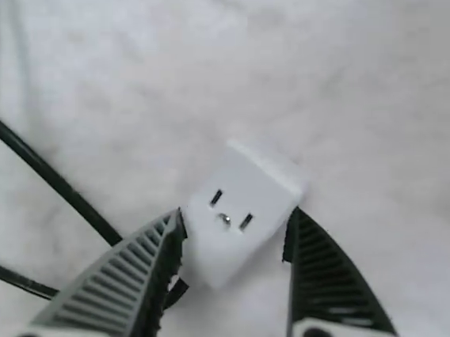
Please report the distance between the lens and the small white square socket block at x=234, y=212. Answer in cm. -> About 13.0 cm
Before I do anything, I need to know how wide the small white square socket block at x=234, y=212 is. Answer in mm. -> About 31 mm
